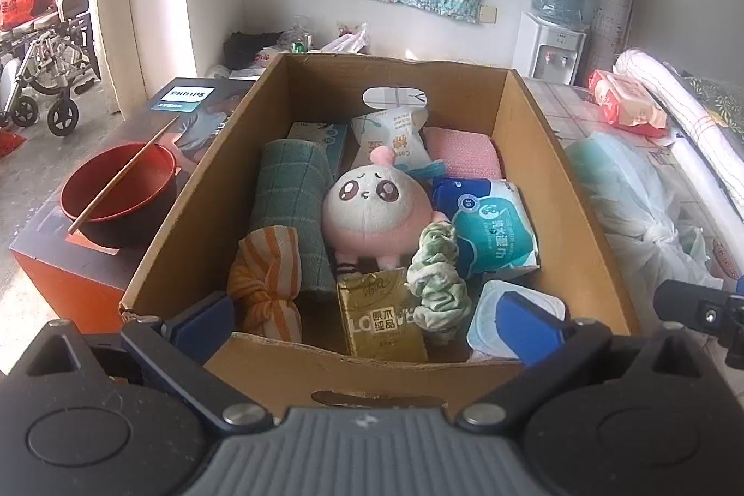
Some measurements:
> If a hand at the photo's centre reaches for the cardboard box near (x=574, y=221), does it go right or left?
right
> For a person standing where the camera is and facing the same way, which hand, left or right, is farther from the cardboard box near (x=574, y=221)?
left
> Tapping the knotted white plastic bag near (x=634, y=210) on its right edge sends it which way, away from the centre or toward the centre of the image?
toward the centre
